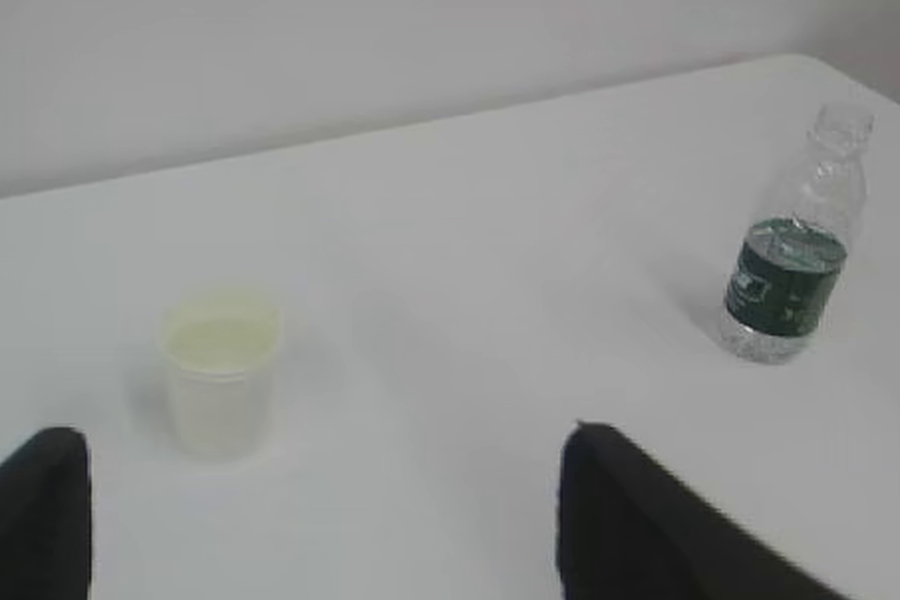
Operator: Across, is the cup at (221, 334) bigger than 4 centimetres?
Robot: Yes
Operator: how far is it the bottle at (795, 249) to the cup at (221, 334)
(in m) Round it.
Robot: The distance is about 0.35 metres.
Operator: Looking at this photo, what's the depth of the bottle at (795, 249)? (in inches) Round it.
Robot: It's roughly 23 inches from the lens.
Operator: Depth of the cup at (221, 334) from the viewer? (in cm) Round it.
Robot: 59 centimetres or so.
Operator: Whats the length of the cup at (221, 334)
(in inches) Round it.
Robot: About 4 inches.
